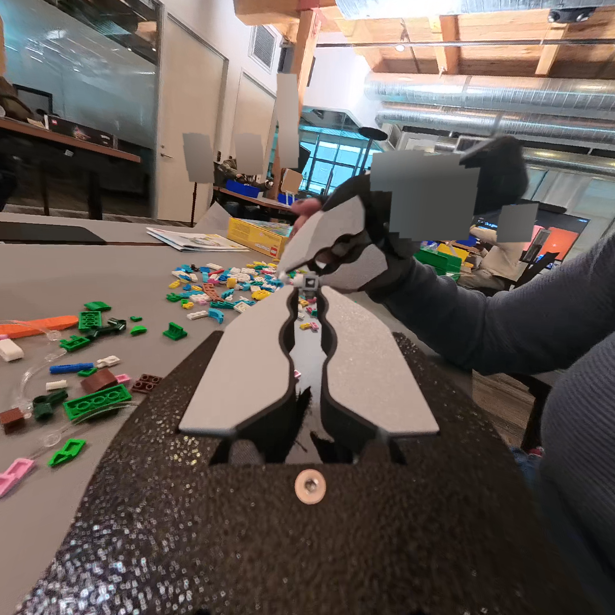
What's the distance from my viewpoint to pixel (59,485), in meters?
Approx. 0.13 m
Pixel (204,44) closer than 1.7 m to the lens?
No
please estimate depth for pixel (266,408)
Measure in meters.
Approx. 0.07 m
